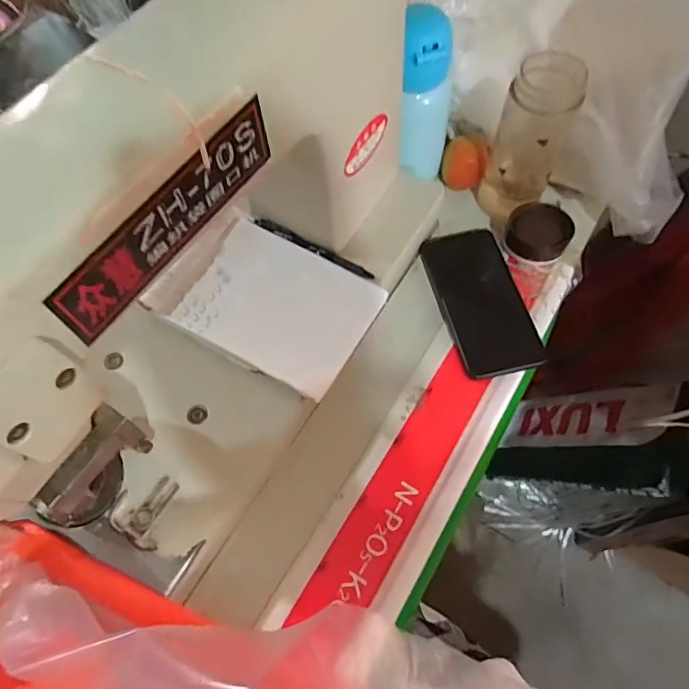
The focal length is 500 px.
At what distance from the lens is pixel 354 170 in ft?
1.455

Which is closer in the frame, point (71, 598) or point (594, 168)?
point (71, 598)

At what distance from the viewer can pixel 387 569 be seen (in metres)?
0.412

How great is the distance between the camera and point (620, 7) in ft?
2.534

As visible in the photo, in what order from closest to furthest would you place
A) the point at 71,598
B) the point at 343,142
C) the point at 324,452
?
1. the point at 71,598
2. the point at 343,142
3. the point at 324,452

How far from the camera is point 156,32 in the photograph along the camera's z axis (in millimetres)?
286

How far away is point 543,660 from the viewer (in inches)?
38.19

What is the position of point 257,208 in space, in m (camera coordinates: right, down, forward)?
(-0.089, -0.138, 0.515)

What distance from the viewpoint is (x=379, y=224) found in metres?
0.514

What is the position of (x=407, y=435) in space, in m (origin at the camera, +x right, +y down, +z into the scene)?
(0.057, 0.085, 0.465)

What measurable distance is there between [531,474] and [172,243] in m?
0.864

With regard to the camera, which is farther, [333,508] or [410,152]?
[410,152]

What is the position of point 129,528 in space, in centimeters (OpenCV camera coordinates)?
(-16.8, 14.4, 38.1)

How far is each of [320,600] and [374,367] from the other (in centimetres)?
21.9

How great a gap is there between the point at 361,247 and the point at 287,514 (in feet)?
0.869

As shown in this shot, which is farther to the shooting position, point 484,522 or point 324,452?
point 484,522

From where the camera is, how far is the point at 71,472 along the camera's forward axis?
1.085 feet

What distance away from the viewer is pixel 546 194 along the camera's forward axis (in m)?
0.597

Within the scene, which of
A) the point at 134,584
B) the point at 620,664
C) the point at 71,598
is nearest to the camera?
the point at 71,598

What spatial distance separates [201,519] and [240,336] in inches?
6.34

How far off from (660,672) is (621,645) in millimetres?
75

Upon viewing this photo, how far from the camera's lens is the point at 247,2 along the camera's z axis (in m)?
0.293

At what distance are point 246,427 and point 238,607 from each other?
0.483 ft
